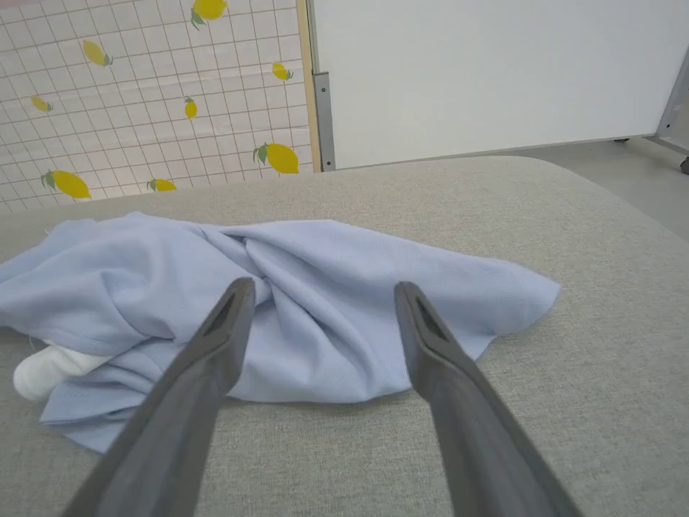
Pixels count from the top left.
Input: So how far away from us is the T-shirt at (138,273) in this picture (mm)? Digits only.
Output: 207
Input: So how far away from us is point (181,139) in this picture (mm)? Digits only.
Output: 874
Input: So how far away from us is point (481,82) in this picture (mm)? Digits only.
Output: 1072
